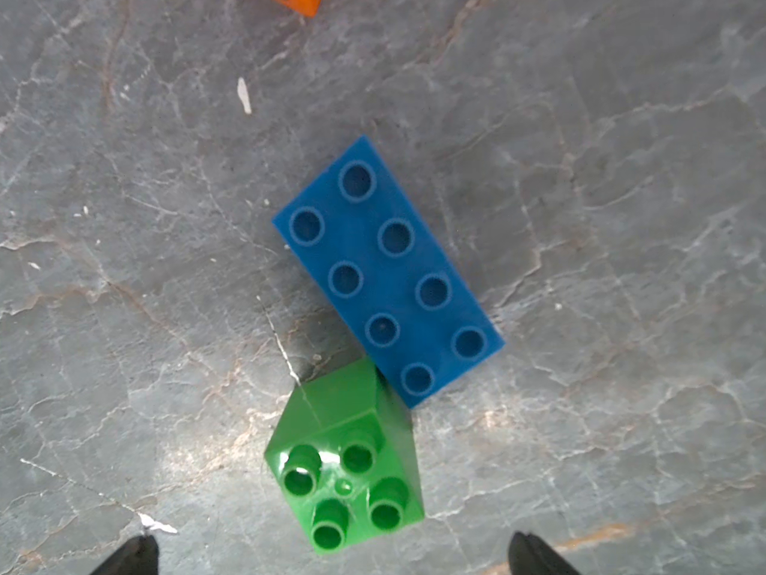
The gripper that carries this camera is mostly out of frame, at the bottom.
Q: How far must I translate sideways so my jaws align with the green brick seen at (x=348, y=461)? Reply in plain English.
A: Approximately 0.2 centimetres to the right.
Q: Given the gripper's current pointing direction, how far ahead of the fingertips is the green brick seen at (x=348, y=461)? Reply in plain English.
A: Looks like 1.2 centimetres.
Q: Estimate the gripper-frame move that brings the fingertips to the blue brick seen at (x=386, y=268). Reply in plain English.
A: It's 1.2 centimetres to the right, 5.4 centimetres up and 3.8 centimetres forward in the gripper's frame.
